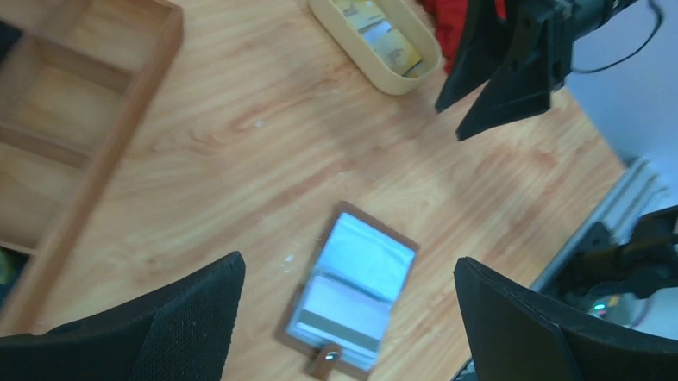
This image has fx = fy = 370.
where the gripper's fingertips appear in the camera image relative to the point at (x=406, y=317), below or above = above
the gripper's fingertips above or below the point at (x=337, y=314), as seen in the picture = above
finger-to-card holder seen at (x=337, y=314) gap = 233 mm
